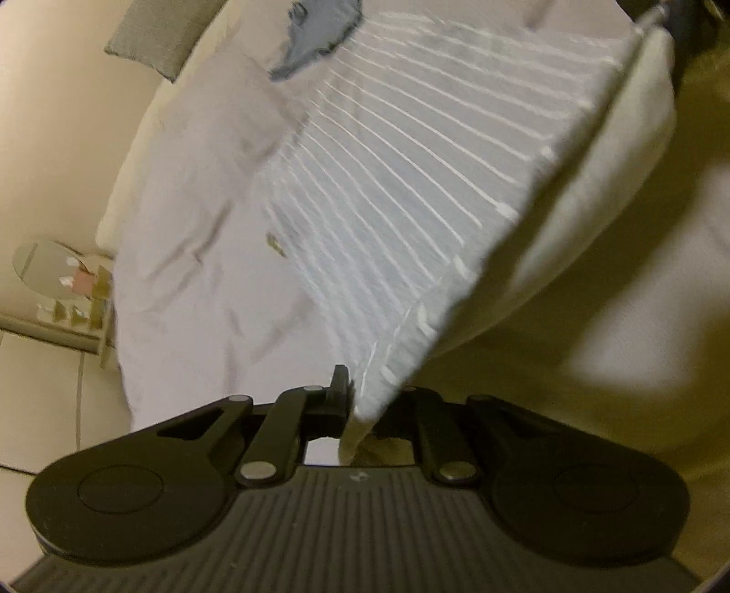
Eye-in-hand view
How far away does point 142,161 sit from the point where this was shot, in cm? 104 centimeters
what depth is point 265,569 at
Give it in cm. 4 centimeters
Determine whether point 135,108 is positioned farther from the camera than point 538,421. yep
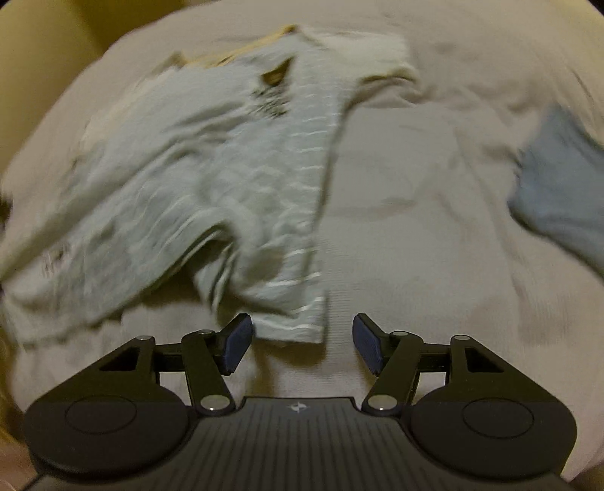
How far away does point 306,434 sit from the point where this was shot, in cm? 5 centimeters
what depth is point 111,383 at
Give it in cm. 6 centimeters
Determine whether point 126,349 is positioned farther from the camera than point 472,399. yep
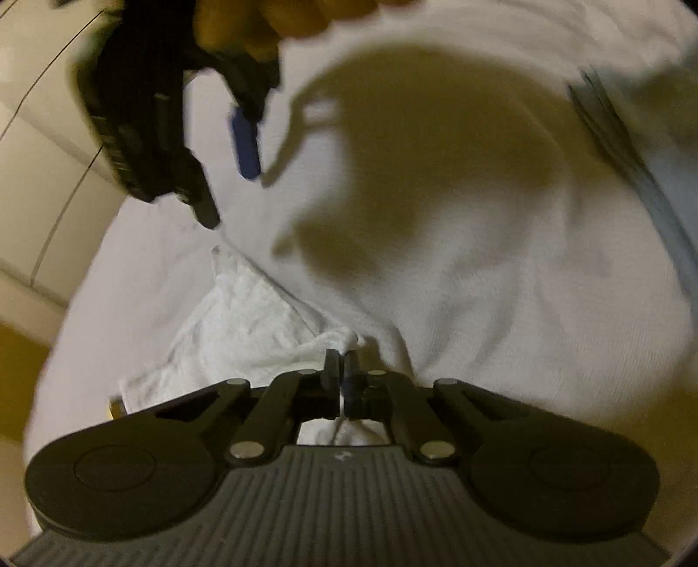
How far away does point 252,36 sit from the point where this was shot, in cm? 11 centimeters
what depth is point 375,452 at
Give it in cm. 7 centimeters
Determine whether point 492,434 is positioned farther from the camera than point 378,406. nope
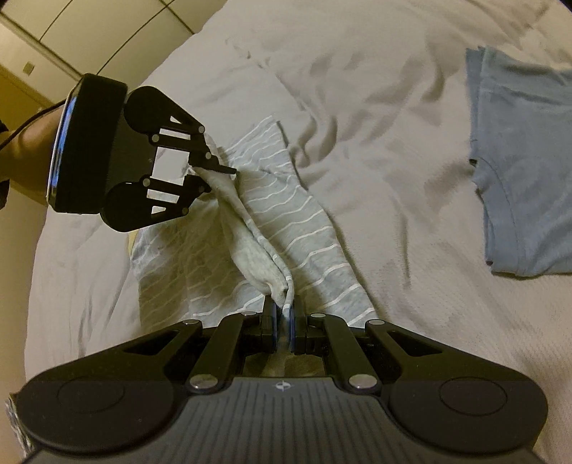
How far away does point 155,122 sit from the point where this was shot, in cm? 17 centimeters
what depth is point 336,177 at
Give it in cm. 24 centimeters
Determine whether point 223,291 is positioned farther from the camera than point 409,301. yep
